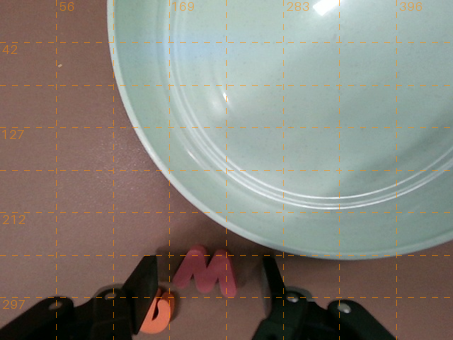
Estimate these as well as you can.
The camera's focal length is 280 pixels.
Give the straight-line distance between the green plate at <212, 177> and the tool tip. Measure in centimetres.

6.5 cm.

